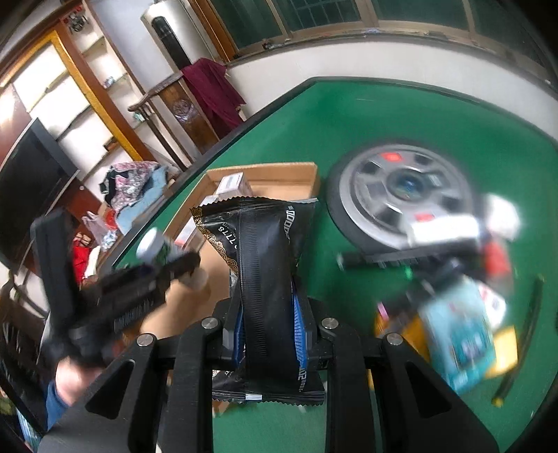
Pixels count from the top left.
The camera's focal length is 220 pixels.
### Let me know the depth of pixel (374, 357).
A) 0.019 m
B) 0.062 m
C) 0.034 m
B)

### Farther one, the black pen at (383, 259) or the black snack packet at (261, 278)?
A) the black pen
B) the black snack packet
A)

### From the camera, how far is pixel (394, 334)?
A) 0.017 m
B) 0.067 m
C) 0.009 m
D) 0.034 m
B)

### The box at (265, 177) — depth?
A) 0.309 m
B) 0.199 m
A)

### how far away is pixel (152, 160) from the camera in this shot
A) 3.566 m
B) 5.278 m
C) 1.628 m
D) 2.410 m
C)

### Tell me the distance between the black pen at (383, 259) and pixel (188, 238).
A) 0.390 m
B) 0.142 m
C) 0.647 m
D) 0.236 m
D)

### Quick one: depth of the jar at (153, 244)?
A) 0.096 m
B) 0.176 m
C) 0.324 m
B)

